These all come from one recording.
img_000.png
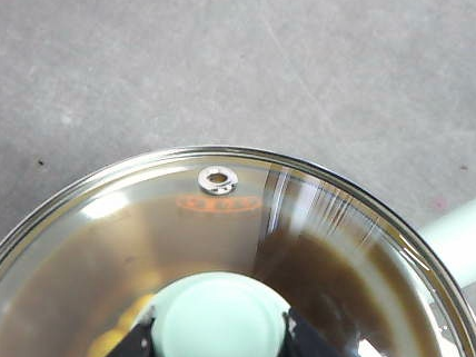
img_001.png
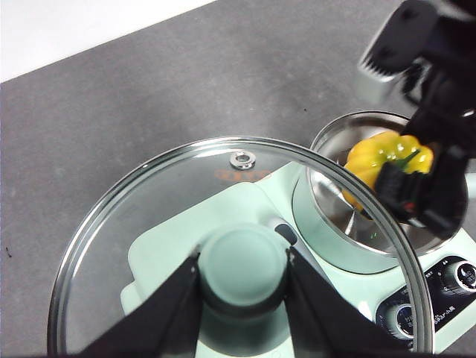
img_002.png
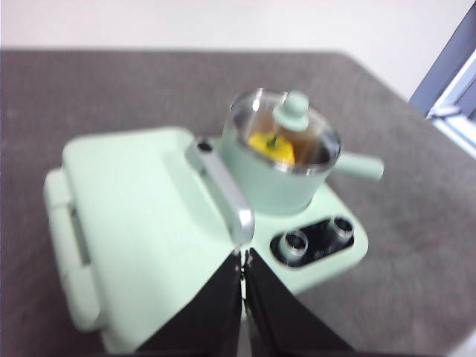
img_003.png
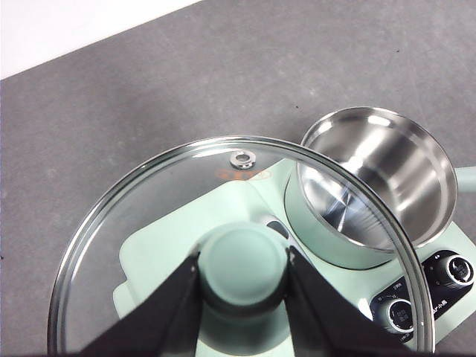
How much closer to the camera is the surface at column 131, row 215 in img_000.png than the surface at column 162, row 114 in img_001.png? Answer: 13.9 inches
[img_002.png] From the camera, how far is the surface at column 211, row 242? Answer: 13.9 inches
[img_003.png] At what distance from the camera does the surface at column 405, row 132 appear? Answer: 14.4 inches
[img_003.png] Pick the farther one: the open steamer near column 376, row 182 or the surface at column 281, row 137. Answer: the surface at column 281, row 137
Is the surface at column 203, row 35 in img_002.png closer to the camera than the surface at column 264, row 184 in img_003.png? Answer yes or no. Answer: no
